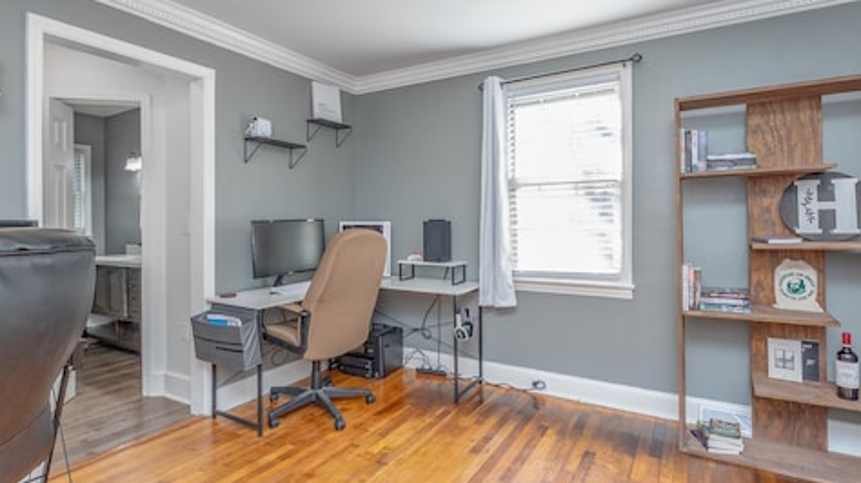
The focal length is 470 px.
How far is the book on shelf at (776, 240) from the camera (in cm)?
242.2
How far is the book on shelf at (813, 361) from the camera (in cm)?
243.0
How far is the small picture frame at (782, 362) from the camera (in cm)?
248.4
